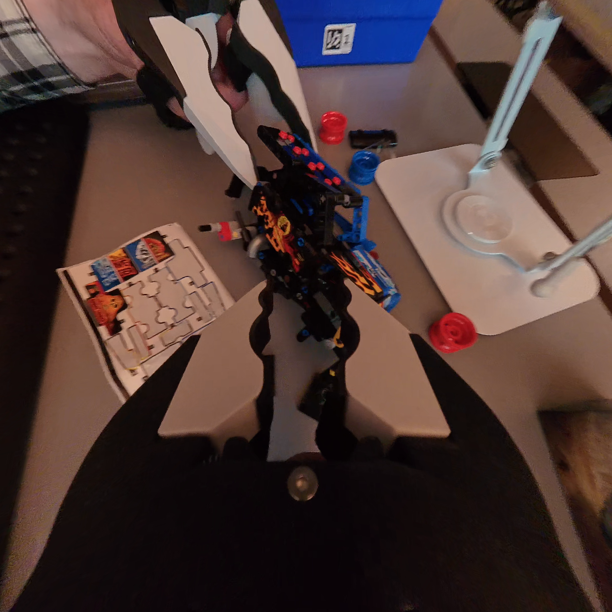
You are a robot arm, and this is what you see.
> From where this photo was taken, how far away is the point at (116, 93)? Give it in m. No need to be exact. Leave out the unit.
0.31
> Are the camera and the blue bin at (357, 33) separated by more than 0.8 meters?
no
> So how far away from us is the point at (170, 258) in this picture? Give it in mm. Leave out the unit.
238
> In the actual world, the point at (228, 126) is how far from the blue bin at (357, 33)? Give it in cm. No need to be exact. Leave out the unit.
33
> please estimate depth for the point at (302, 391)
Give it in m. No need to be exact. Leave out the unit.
0.20
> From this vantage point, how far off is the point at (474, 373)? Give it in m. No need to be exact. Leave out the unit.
0.22
